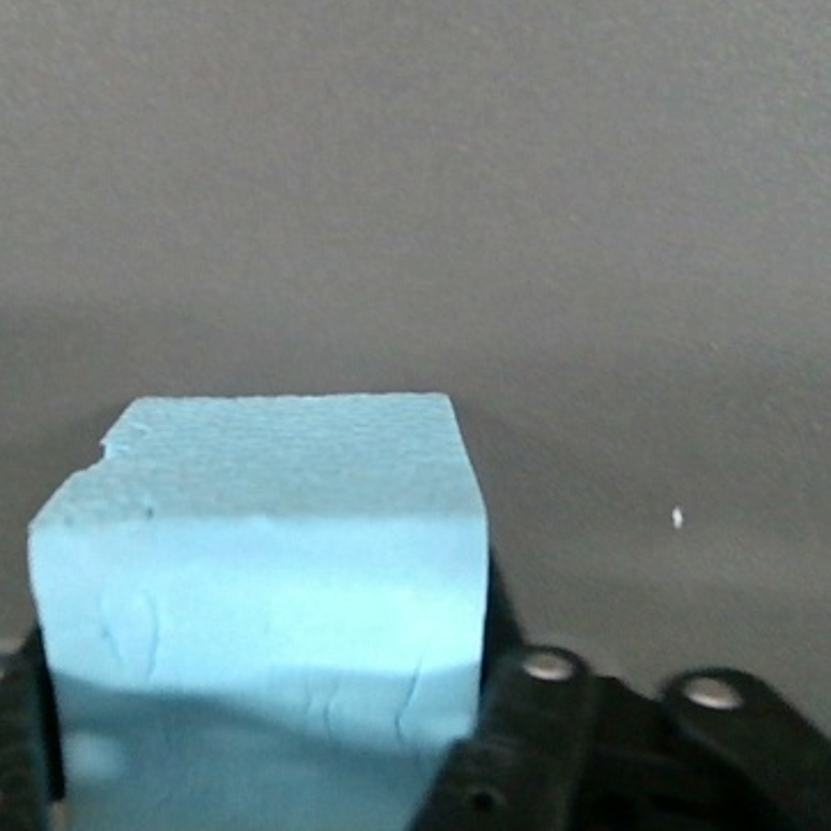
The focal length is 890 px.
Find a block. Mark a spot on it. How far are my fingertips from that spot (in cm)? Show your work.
Where the fingertips would meet: at (291, 626), depth ~ 16.4 cm
Block: at (260, 579), depth ~ 11.0 cm
Forward = object depth - fingertip depth = 11.0 - 16.4 = -5.4 cm
Right of the fingertips ~ 0.0 cm
Down from the fingertips ~ -2.6 cm
Straight-line distance = sqrt(forward**2 + right**2 + down**2) = sqrt((-5.4)**2 + 0.0**2 + (-2.6)**2) = 6.0 cm
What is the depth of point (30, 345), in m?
0.166
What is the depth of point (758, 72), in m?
0.157
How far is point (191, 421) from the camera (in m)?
0.152
